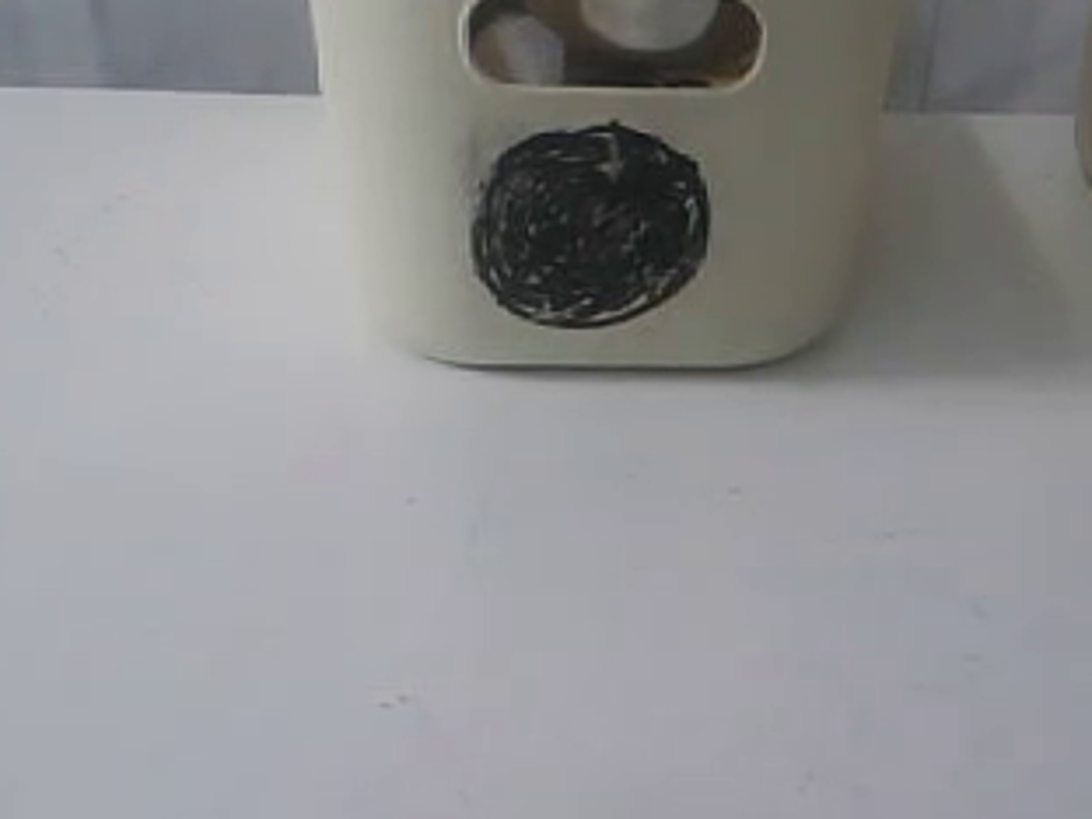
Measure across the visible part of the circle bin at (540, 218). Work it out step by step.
Actual size ≈ 15.7 cm
Edge pixels: (320, 61), (890, 61)
Apparent size = 890 − 320 = 570 px
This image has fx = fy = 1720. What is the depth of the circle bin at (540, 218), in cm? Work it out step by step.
Depth = focal length × actual size ÷ apparent size = 1720 × 15.7 ÷ 570 = 47.4 cm
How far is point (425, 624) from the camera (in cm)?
41.8
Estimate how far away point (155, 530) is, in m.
0.446
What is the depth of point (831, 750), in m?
0.385
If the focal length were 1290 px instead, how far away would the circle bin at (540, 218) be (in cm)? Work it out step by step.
Depth = focal length × actual size ÷ apparent size = 1290 × 15.7 ÷ 570 = 35.5 cm
